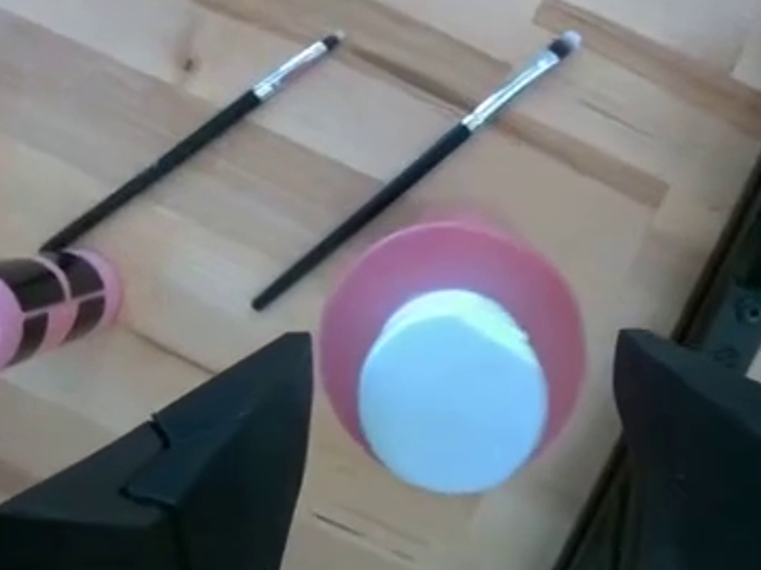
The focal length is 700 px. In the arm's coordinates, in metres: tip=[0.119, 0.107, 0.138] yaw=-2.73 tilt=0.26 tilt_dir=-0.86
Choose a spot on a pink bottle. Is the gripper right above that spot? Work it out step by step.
Pink bottle: at (441, 296)
Going straight down, the gripper lands at: (481, 365)
Gap right in the image ≈ -0.007 m
Gap up in the image ≈ 0.011 m
Image right, in the arm's axes = (cos(yaw), sin(yaw)) = (cos(-2.73), sin(-2.73)) = (-0.916, -0.400)
Image up, in the arm's axes = (-sin(yaw), cos(yaw)) = (0.400, -0.916)
Move = gap right * image right + gap up * image up = -0.007 * (-0.916, -0.400) + 0.011 * (0.400, -0.916) = (0.011, -0.007) m
Goal = tip + move = (0.119, 0.107) + (0.011, -0.007) = (0.130, 0.100) m
Length of the move = sqrt(0.011^2 + (-0.007)^2) = 0.013 m
Lined up (within 0.02 m)? 0.013 < 0.02, so yes
